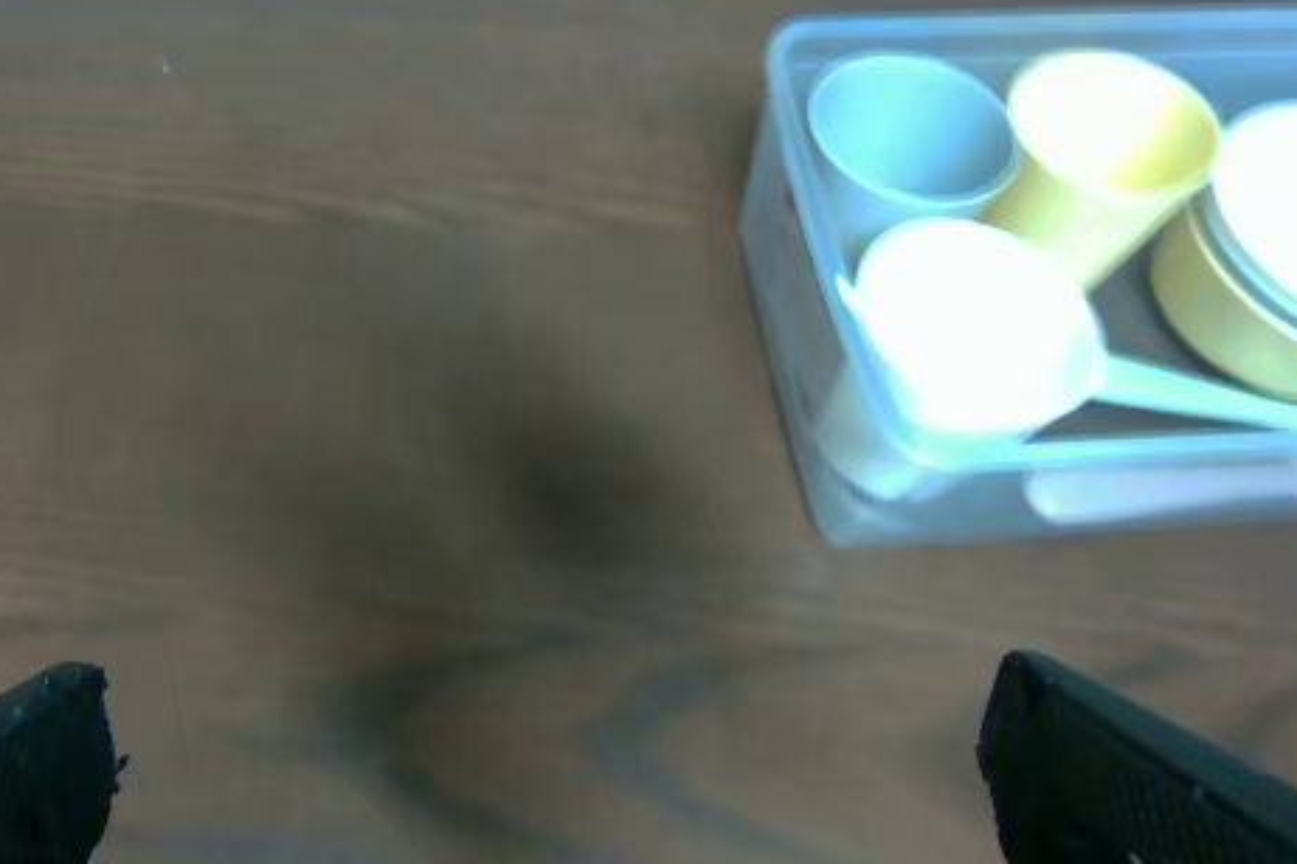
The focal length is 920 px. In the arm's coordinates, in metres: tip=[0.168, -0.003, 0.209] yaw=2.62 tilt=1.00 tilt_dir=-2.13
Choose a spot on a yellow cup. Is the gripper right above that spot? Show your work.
Yellow cup: pixel (1115, 125)
Going straight down, the gripper lands at: (487, 854)
Offset right in the image ≈ 0.239 m
Offset up in the image ≈ 0.251 m
Image right, in the arm's axes = (cos(yaw), sin(yaw)) = (cos(2.62), sin(2.62)) = (-0.867, 0.498)
Image up, in the arm's axes = (-sin(yaw), cos(yaw)) = (-0.498, -0.867)
Move = offset right * image right + offset up * image up = 0.239 * (-0.867, 0.498) + 0.251 * (-0.498, -0.867) = (-0.332, -0.099) m
Goal = tip + move = (0.168, -0.003) + (-0.332, -0.099) = (-0.164, -0.102) m
Distance to move = sqrt((-0.332)^2 + (-0.099)^2) = 0.346 m
Lined up (within 0.02 m)? 0.346 >= 0.02, so no
